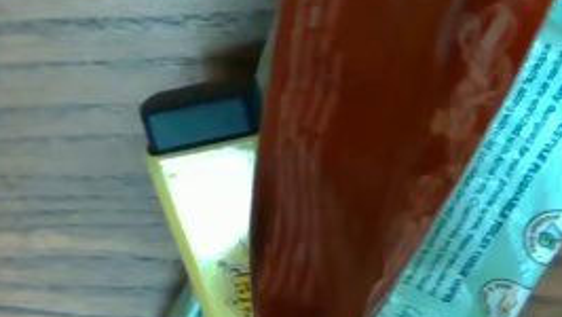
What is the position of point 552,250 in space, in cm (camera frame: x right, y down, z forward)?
(5.3, 1.8, 13.1)

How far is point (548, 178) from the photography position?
0.126 m

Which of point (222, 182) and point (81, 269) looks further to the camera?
point (81, 269)

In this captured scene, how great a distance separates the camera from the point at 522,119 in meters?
0.123

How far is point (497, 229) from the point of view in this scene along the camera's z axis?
0.133 metres

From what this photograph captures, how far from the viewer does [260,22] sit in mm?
151

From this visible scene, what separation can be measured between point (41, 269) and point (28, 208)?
0.017 meters

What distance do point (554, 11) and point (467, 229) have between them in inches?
1.77

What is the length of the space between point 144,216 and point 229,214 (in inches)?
1.57

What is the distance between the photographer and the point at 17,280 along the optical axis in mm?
175

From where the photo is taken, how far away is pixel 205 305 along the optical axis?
142mm

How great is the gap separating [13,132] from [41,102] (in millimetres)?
10

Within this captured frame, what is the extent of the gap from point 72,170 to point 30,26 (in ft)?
0.113

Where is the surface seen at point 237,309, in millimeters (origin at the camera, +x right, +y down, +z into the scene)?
(-9, 31, 141)

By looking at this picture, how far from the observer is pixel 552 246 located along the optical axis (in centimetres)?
13.1

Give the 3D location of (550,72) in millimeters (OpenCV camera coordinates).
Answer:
(48, -15, 119)

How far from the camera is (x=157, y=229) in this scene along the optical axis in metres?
0.169

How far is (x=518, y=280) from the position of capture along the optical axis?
0.136 meters
